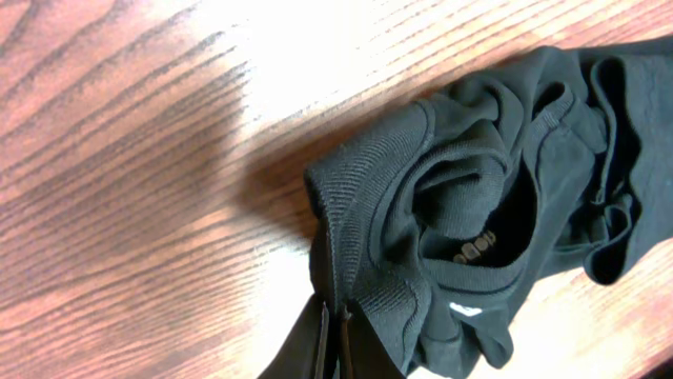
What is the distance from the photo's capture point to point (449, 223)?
0.183 m

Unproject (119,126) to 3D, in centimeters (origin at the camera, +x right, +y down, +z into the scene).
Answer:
(-10.6, -3.1, 16.5)

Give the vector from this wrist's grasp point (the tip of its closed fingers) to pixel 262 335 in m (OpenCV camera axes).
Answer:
(-0.048, 0.061, 0.128)

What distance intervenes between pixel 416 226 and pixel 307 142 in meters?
0.079

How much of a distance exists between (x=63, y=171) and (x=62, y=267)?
0.052 m

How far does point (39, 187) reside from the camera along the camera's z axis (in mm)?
163

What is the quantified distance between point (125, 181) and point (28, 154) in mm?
41

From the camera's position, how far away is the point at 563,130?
0.218 meters

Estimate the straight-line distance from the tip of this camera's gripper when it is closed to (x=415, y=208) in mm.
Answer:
110

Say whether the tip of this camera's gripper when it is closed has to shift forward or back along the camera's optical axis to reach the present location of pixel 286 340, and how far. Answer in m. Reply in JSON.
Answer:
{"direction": "back", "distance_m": 0.028}

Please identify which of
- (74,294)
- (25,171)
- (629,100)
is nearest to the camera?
(25,171)

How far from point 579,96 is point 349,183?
17.4 cm

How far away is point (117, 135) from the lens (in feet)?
0.545

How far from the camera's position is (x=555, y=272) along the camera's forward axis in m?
0.268

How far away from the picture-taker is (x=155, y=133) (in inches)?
6.72

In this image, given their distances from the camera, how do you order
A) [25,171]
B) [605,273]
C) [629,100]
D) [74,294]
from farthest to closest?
[605,273]
[629,100]
[74,294]
[25,171]

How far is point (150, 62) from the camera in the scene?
0.161m

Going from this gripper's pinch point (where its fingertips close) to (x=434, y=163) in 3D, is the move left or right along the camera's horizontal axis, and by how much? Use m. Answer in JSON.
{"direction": "right", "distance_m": 0.053}

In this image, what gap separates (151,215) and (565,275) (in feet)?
1.056

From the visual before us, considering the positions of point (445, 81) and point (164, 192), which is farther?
point (445, 81)

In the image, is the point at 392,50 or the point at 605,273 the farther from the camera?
the point at 605,273

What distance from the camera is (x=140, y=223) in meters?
0.181

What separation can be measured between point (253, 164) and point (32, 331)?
148 mm

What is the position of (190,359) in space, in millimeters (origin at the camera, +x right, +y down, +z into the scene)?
(-92, 106, 213)

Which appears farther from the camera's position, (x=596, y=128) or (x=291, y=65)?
(x=596, y=128)

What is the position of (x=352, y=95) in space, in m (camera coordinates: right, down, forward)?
(0.009, -0.054, 0.194)

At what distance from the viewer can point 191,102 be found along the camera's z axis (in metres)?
0.171
